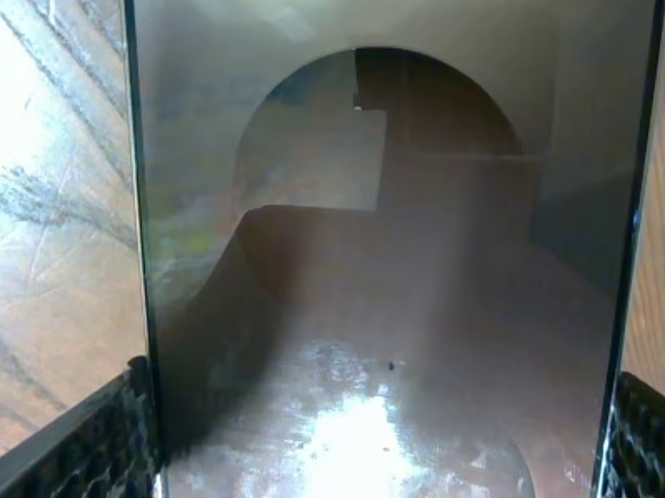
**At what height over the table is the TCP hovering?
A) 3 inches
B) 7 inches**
A

